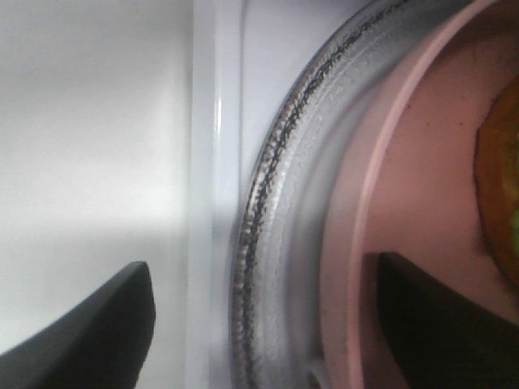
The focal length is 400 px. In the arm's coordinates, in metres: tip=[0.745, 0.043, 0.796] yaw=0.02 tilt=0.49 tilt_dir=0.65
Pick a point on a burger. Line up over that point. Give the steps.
Burger: at (499, 185)
Spot straight below the gripper: (260, 285)
Gap right in the image ≈ 0.075 m
Gap up in the image ≈ 0.030 m
Image right, in the arm's axes = (cos(yaw), sin(yaw)) = (cos(0.02), sin(0.02)) = (1.000, 0.020)
Image up, in the arm's axes = (-sin(yaw), cos(yaw)) = (-0.020, 1.000)
Move = gap right × image right + gap up × image up = 0.075 × (1.000, 0.020) + 0.030 × (-0.020, 1.000) = (0.074, 0.032) m
Goal = tip + move = (0.745, 0.043) + (0.074, 0.032) = (0.819, 0.075) m
Length of the move = √(0.074² + 0.032²) = 0.081 m
Lined up before the move (within 0.02 m)? 0.081 ≥ 0.02, so no
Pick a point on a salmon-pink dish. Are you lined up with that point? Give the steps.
Salmon-pink dish: at (413, 185)
Spot straight below the gripper: (260, 285)
Gap right in the image ≈ 0.055 m
Gap up in the image ≈ 0.029 m
Image right, in the arm's axes = (cos(yaw), sin(yaw)) = (cos(0.02), sin(0.02)) = (1.000, 0.020)
Image up, in the arm's axes = (-sin(yaw), cos(yaw)) = (-0.020, 1.000)
Move = gap right × image right + gap up × image up = 0.055 × (1.000, 0.020) + 0.029 × (-0.020, 1.000) = (0.054, 0.030) m
Goal = tip + move = (0.745, 0.043) + (0.054, 0.030) = (0.799, 0.073) m
Length of the move = √(0.054² + 0.030²) = 0.062 m
Lined up (within 0.02 m)? 0.062 ≥ 0.02, so no
